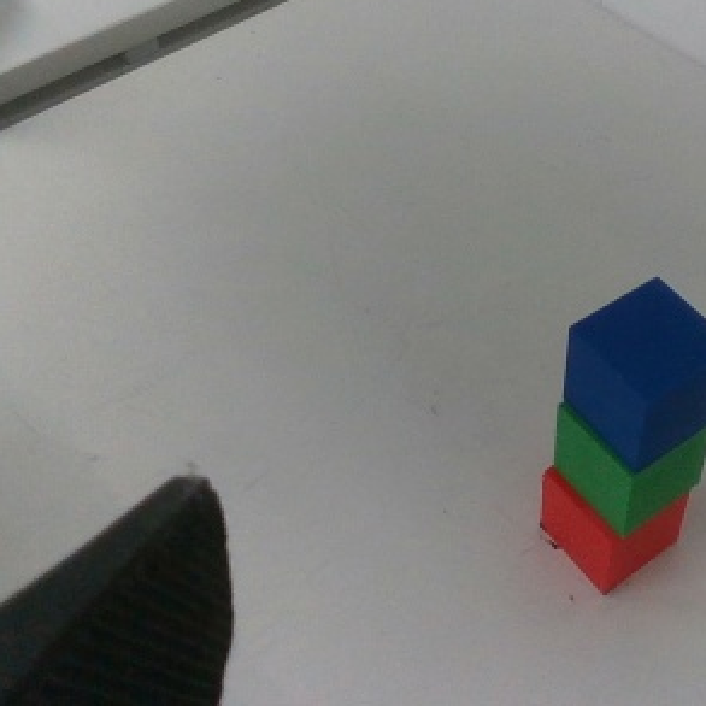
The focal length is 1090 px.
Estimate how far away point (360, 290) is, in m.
0.657
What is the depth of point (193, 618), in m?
0.104
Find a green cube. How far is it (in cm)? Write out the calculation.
Position in the image: (630, 497)
Opposite edges: (554, 463), (695, 485)
Size in pixels = √((695 − 554)² + (485 − 463)²) = 143 px
True size ≈ 6.5 cm
Depth = focal length × true size / size in pixels = 1090 × 6.5 / 143 = 49.5 cm
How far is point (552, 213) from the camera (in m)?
0.702
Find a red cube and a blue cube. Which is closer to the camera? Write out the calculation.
Red cube: pixel (608, 557), depth ≈ 50.9 cm
Blue cube: pixel (651, 357), depth ≈ 43.3 cm
Compare the depths: 43.3 < 50.9
Closer to the camera: blue cube
